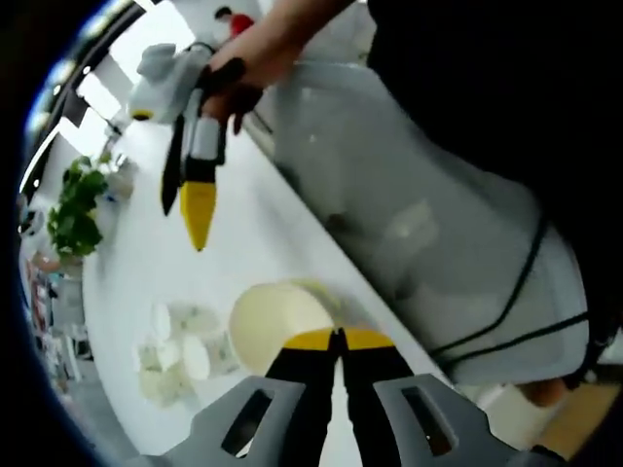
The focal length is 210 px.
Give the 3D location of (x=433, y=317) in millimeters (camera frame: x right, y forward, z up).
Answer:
(115, 206, -90)

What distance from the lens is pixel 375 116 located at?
0.526ft

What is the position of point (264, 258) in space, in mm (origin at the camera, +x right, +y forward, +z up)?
(-91, 263, -25)

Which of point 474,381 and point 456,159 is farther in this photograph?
point 474,381

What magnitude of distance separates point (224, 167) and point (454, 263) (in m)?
0.386

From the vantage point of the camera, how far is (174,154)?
17.5cm

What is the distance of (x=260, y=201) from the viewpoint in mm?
290

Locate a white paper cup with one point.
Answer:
(278, 324)

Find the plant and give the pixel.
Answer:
(73, 210)

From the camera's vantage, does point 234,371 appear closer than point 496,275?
No

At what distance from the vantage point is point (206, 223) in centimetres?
13.8

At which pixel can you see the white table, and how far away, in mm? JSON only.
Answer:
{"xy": [253, 230], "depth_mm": 278}

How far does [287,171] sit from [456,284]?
26.4cm

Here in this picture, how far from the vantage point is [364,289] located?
9.09 inches

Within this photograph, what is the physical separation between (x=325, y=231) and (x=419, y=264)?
0.120 meters

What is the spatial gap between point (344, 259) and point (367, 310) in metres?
0.067

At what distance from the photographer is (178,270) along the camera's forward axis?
28.5cm

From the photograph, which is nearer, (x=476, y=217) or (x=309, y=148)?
(x=476, y=217)

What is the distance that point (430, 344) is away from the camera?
20.5 cm

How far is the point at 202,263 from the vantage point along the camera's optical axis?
10.99 inches
